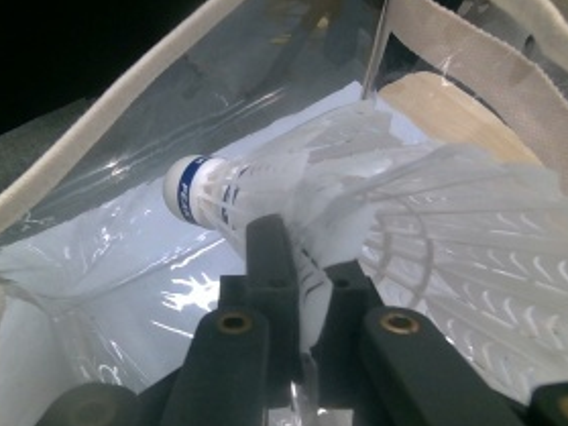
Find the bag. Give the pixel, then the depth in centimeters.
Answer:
(74, 255), 32.3 centimeters

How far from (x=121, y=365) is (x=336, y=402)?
0.23 meters

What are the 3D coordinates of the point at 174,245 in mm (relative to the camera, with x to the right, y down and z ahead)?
(-83, 25, 329)

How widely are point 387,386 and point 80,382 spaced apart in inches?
10.08

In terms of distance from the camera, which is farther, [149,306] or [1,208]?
[149,306]

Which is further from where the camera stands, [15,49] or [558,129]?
[15,49]

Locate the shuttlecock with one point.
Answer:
(389, 215)

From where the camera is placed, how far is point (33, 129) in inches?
48.98

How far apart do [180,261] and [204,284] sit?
0.03 m

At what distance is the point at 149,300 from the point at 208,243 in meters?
0.06

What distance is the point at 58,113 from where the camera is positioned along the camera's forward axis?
126.8cm

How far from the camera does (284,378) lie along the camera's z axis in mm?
80

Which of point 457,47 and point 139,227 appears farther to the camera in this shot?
point 139,227

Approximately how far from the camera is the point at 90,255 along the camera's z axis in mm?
323

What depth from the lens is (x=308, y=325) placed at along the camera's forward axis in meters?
0.08

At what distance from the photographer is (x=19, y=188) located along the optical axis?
11.2 cm

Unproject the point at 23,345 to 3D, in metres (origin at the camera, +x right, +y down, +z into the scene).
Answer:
(-0.173, 0.088, 0.277)

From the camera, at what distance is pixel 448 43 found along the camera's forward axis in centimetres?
20.6

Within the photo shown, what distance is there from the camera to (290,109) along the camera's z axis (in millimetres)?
422
